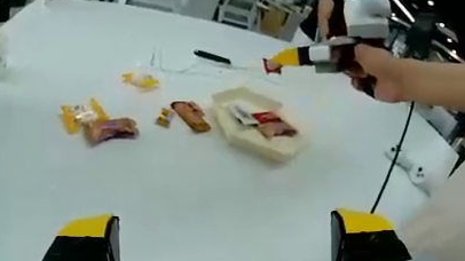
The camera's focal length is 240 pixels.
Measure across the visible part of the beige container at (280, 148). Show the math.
Real size ≈ 21.1 cm
Edge pixels: (213, 105), (305, 144)
Size in pixels = √((305 - 213)² + (144 - 105)²) = 100 px
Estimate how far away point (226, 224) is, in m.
0.290
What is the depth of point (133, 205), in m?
0.267
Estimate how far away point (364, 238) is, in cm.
7.3
